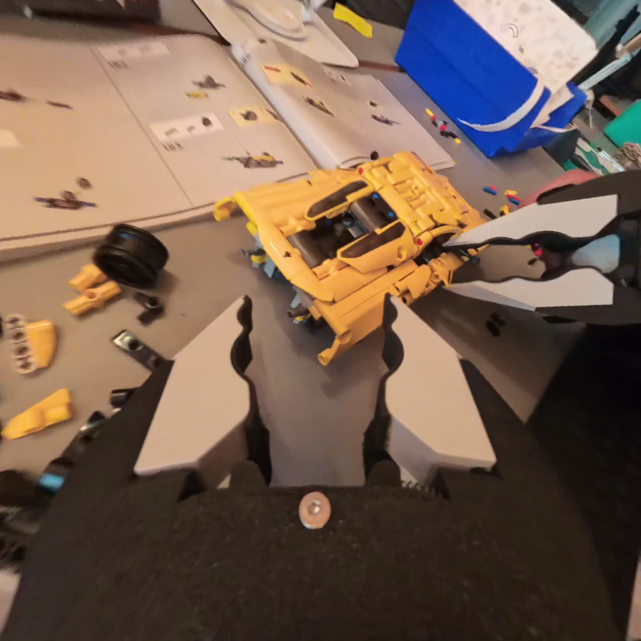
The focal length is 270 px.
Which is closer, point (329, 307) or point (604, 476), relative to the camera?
point (329, 307)

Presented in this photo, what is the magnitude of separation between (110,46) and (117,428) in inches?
13.08

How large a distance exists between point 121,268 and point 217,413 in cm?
12.4

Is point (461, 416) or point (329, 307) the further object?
point (329, 307)

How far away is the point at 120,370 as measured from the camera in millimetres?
140

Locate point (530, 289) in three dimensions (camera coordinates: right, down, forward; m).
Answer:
(0.148, -0.022, 0.191)

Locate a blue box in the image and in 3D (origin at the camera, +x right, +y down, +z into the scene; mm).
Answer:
(470, 84), at (238, -374, 430)

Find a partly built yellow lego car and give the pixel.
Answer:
(347, 242)

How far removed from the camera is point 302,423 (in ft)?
0.530

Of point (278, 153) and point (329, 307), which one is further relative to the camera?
point (278, 153)

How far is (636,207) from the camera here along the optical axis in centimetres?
16.6

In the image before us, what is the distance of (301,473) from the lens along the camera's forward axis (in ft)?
0.490

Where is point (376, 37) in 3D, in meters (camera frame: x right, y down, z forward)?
(0.108, -0.546, 0.524)

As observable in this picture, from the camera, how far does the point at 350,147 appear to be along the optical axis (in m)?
0.267

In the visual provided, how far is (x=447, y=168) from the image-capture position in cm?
38.5

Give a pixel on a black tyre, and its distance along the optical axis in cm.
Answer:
(130, 257), 14.0 cm

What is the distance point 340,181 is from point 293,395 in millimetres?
147

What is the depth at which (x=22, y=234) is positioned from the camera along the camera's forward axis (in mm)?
145

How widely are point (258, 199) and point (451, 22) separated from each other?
517 mm

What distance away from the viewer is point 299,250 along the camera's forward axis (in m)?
0.157

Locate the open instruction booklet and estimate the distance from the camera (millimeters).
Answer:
[138, 137], 203 millimeters
